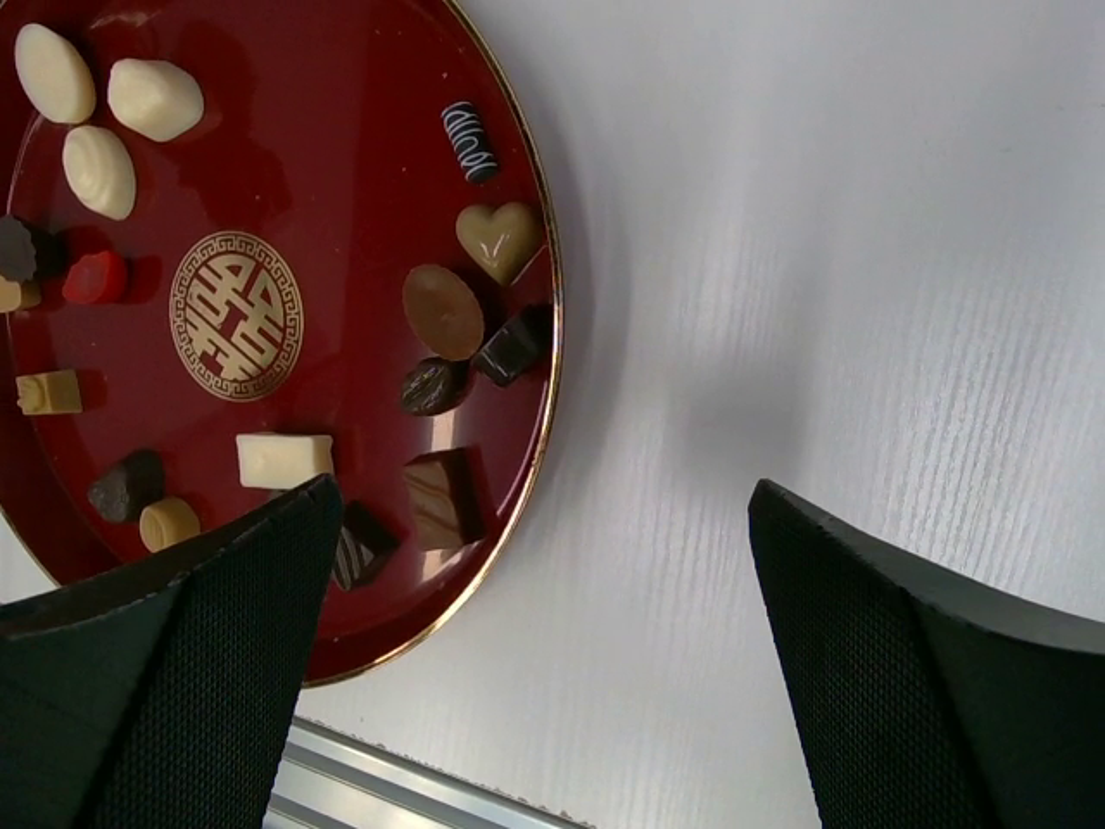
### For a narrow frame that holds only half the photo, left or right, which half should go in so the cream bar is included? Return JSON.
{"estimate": "left"}

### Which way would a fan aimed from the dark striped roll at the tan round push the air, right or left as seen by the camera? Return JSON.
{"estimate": "left"}

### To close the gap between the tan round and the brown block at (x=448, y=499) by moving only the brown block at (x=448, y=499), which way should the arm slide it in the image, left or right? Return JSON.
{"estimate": "left"}

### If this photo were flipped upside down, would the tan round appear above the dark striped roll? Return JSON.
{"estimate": "yes"}

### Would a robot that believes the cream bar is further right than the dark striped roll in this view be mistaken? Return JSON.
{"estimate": "yes"}

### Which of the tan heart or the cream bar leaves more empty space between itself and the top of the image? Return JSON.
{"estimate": "the cream bar"}

